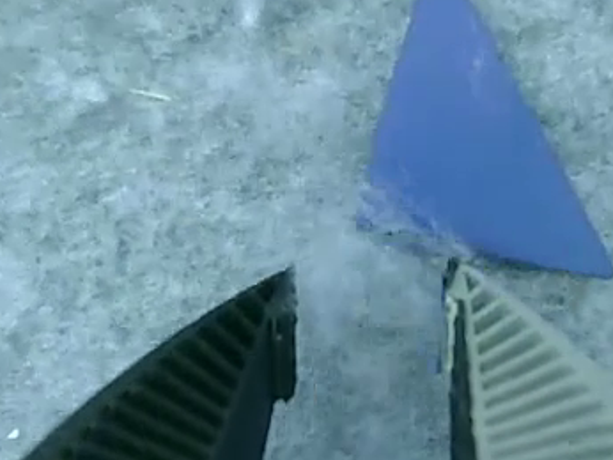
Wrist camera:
Distance from camera to the spot at pixel <165, 305> minus distance to the spot at pixel <519, 101>: what is it?
Answer:
0.021 m
Relative to the camera, is the spot at pixel <438, 370> farther off than the blue triangle located at <470, 147>?
Answer:
yes
What is the depth value of the spot at pixel <209, 191>?
Answer:
0.137 m
Tell me how far into the scene the spot at pixel <98, 278> sits, measured from the camera.
Answer:
0.145 m
